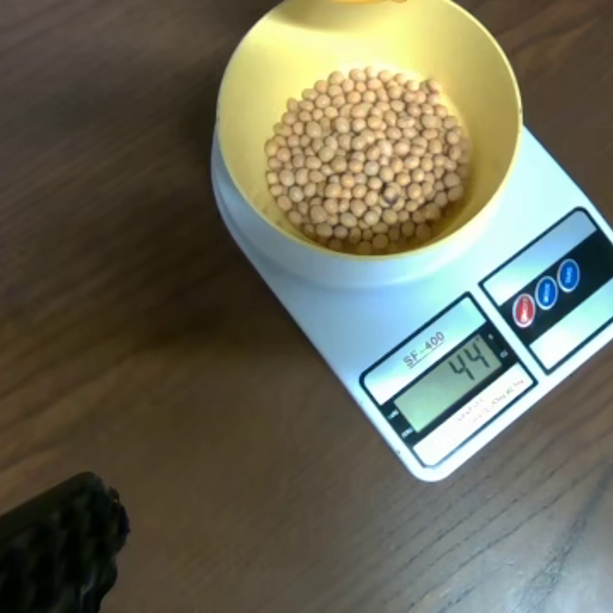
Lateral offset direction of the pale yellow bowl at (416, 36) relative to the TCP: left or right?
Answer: right
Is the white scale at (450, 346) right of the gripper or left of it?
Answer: right
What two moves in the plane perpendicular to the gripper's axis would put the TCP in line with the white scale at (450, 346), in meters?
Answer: right: 0.031 m; down: 0.059 m
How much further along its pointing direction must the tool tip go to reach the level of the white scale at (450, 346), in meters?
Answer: 0.157 m
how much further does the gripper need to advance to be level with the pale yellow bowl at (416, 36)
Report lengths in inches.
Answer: 8.1 in
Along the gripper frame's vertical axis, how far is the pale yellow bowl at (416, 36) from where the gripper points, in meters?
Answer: up: 0.073 m
